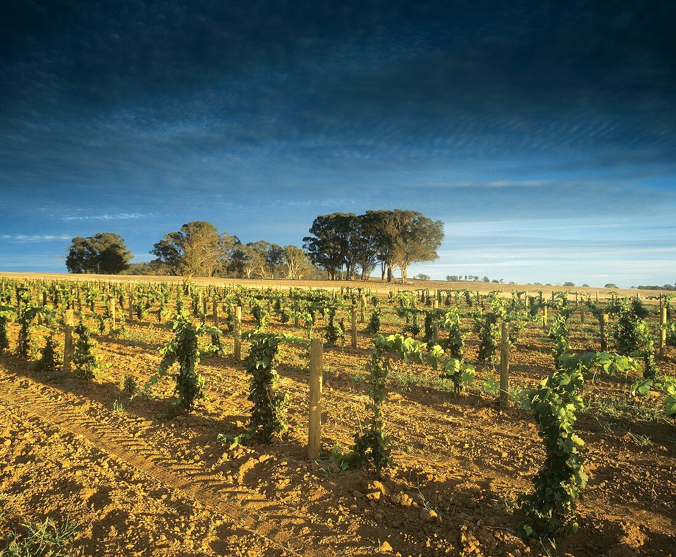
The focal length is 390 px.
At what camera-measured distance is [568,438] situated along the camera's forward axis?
3.42 m

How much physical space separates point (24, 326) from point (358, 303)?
1984 cm

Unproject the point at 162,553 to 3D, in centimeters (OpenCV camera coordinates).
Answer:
(-150, 235, 333)

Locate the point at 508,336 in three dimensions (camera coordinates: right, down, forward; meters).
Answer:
(3.58, 1.21, 8.18)

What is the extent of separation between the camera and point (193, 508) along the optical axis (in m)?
3.96

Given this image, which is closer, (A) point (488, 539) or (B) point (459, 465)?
(A) point (488, 539)

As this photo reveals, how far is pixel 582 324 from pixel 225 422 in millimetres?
19812

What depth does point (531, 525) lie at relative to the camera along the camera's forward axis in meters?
3.59

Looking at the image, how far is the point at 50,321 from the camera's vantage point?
43.9 feet

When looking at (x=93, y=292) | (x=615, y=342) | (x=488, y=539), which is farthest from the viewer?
(x=93, y=292)

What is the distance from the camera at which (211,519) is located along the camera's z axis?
12.4 feet

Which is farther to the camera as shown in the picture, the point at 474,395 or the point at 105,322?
the point at 105,322

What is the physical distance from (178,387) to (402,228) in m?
58.6

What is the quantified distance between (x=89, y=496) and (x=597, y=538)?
16.6 ft

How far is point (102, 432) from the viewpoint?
19.2 feet

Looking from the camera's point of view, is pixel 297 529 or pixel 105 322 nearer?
pixel 297 529

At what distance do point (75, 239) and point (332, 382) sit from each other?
84836 millimetres

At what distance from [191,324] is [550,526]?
226 inches

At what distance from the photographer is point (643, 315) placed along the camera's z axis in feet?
53.4

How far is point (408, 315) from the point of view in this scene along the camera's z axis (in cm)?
1672

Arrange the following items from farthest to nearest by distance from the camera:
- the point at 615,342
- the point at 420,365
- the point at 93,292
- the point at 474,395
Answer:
the point at 93,292 → the point at 615,342 → the point at 420,365 → the point at 474,395

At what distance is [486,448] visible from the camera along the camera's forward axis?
18.4ft

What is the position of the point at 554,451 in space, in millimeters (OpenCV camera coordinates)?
(1928, 1541, 3479)
